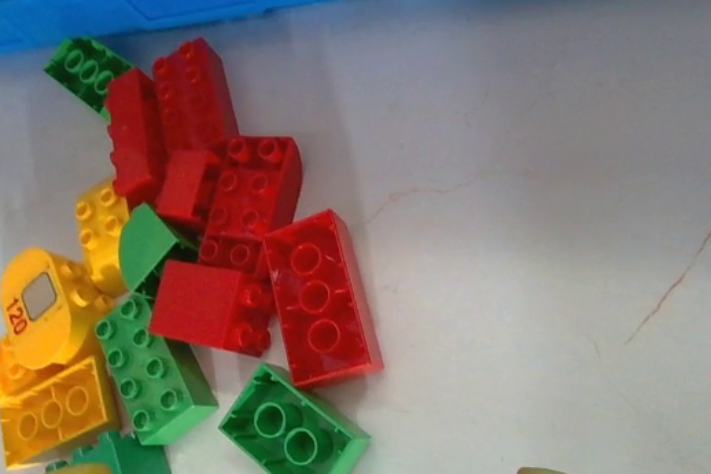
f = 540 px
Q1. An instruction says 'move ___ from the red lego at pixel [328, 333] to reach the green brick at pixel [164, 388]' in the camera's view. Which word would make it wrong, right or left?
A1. Right

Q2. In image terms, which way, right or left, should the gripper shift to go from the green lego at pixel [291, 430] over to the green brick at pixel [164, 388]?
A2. Left

